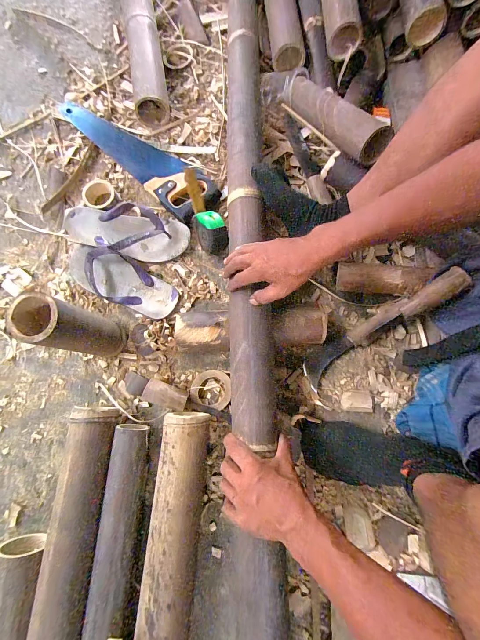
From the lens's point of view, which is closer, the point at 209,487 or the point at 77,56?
the point at 209,487

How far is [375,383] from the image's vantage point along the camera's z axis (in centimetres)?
53.0

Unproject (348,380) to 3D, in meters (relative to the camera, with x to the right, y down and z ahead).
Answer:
(0.209, 0.116, 0.535)

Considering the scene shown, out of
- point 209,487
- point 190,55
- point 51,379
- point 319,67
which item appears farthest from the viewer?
point 190,55

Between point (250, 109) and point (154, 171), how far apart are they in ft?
0.801

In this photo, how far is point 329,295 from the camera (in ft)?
1.863

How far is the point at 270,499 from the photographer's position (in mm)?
352

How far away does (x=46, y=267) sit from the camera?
0.597 meters

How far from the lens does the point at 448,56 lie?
0.569m

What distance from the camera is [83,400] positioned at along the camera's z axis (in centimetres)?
53.6

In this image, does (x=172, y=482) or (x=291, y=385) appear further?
(x=291, y=385)

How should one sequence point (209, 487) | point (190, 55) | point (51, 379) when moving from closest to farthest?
point (209, 487) < point (51, 379) < point (190, 55)

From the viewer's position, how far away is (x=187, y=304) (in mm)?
575

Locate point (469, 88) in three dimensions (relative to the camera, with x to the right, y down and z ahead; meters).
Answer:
(0.503, -0.508, 0.610)

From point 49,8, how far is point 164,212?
68.8cm

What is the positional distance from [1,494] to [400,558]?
0.697 m

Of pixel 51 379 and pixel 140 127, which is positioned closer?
pixel 51 379

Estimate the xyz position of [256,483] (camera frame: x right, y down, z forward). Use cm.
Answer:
(2.1, 21.3, 36.4)

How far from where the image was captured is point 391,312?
510 mm

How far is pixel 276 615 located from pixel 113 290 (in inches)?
25.17

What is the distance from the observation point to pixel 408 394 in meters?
0.519

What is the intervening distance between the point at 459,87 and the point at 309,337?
2.121 feet

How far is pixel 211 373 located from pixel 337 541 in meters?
0.313
